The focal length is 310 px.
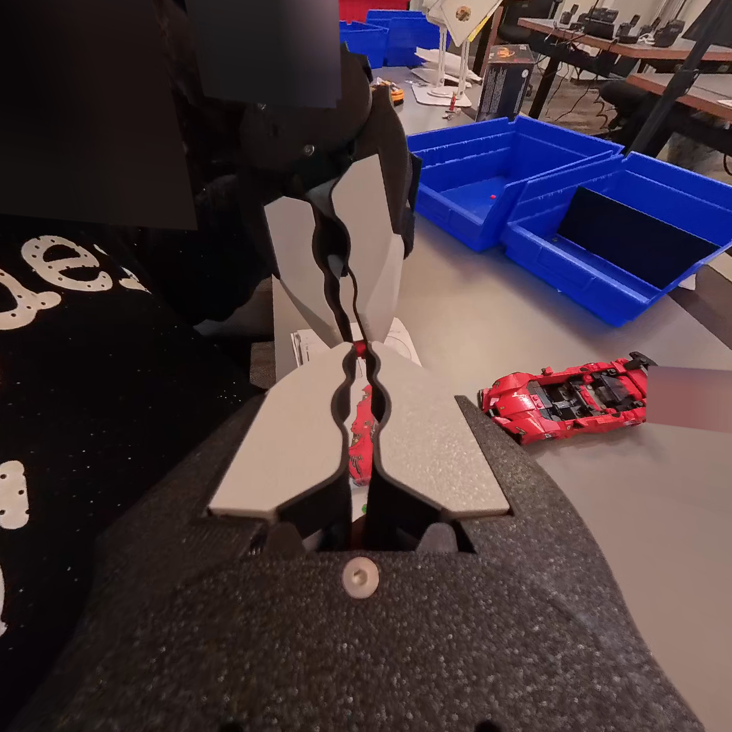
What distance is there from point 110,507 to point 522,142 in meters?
0.808

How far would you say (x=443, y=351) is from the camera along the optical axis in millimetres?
361

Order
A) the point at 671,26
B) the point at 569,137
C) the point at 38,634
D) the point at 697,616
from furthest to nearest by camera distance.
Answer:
the point at 671,26 > the point at 569,137 > the point at 697,616 > the point at 38,634

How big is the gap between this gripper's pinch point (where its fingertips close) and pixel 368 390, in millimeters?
173

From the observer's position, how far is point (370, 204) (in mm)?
143

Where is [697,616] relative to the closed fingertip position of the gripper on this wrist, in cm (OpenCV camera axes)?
(24.3, 19.1, 7.9)

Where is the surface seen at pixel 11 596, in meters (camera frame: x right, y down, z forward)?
(-0.153, 0.100, 0.133)

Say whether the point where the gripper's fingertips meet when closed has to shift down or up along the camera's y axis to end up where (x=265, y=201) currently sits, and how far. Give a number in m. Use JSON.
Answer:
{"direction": "up", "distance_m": 0.077}

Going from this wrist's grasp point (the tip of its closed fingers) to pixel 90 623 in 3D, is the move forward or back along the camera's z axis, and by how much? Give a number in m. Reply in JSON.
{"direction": "back", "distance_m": 0.097}

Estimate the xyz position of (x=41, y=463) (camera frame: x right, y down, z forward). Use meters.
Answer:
(-0.160, 0.048, 0.152)

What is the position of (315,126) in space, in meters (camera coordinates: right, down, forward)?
(-0.024, -0.117, 0.150)

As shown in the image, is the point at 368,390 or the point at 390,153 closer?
the point at 390,153

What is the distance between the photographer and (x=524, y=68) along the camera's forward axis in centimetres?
61.6

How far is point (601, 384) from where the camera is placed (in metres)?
0.323

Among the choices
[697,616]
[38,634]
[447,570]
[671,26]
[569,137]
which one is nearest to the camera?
[447,570]

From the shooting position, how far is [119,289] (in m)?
0.225

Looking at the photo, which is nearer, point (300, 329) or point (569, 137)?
point (300, 329)

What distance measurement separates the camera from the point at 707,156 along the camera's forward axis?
164.4 centimetres

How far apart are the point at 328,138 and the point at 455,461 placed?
0.514ft

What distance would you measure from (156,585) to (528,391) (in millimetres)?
323

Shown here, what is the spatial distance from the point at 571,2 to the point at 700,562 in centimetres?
642.5

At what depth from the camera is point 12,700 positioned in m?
0.132

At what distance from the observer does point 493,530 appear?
0.061 metres

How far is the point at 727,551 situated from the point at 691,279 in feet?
1.358

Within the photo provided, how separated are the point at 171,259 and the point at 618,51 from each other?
2568 mm

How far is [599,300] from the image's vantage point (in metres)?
0.379

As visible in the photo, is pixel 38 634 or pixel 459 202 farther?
pixel 459 202
